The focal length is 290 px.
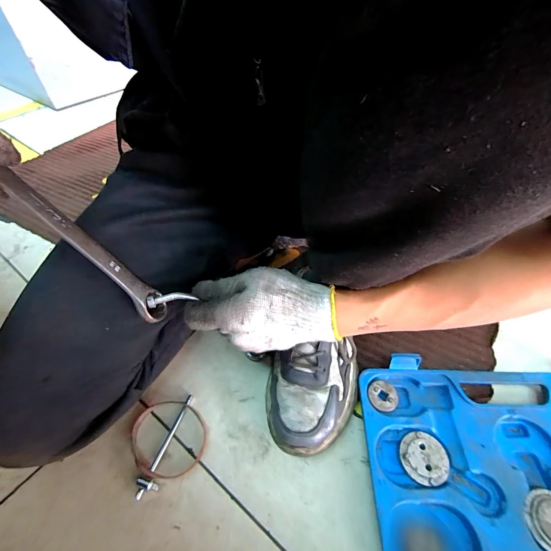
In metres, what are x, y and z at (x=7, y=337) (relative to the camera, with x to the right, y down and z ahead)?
(-0.253, 0.058, 0.278)

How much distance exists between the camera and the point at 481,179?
0.109 metres

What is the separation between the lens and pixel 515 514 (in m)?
0.286

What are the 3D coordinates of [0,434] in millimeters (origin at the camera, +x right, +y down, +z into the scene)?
(-227, 132, 243)

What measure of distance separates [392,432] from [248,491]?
17.3cm

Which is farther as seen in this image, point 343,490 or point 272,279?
point 343,490

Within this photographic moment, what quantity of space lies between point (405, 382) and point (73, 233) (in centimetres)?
39.6

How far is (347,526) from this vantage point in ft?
0.968

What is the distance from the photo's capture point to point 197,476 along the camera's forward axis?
32.4cm

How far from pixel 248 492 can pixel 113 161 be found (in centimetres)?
87.7

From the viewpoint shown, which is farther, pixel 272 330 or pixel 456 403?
pixel 456 403

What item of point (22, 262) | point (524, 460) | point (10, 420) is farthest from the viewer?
point (22, 262)

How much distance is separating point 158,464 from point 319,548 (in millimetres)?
187

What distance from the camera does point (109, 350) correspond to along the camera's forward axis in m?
0.280

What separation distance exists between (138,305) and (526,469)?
44.0 centimetres

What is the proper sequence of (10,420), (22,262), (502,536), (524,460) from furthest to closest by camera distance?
(22,262), (524,460), (502,536), (10,420)

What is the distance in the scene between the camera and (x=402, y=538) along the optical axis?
271 millimetres

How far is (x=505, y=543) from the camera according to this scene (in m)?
0.272

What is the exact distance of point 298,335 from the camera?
0.275 m

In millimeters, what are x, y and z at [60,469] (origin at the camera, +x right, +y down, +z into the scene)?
(-239, 216, 328)

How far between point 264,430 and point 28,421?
9.12 inches

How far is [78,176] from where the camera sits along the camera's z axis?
0.746 m

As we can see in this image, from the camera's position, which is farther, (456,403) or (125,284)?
(456,403)
